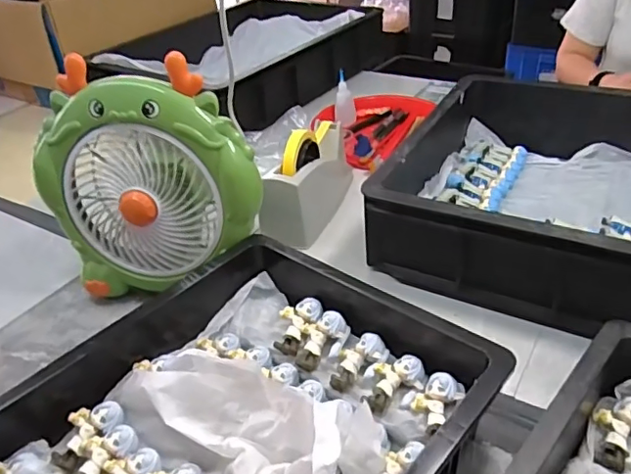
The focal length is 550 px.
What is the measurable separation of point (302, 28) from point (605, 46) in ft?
2.243

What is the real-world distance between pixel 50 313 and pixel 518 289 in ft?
1.839

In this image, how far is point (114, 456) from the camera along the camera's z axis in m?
0.443

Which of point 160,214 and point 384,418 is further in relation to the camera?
point 160,214

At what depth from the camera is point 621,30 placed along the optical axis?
1075 mm

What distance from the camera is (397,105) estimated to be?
1.060 m

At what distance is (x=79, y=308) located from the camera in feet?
2.242

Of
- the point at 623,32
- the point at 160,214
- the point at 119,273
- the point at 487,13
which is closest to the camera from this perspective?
the point at 160,214

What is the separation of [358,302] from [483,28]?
2.092 meters

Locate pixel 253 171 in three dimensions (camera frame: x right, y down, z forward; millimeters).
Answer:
(-64, -68, 568)

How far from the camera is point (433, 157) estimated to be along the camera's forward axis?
0.768 meters

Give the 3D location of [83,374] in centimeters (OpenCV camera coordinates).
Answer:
(-21.4, 12.7, 50.4)

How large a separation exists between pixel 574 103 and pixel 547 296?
1.278 ft

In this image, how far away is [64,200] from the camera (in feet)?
1.998

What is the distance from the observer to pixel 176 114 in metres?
0.542

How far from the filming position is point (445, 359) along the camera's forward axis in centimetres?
51.1

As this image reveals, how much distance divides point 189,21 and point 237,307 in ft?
3.341

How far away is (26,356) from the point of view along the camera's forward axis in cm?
62.8

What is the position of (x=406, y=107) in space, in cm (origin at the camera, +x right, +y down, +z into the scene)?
(17.6, -25.0, 105.6)

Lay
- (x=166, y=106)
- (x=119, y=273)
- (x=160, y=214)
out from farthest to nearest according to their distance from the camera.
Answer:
1. (x=119, y=273)
2. (x=160, y=214)
3. (x=166, y=106)

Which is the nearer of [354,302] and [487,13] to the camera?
[354,302]

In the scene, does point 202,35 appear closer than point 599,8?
No

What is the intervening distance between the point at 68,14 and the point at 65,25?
0.025m
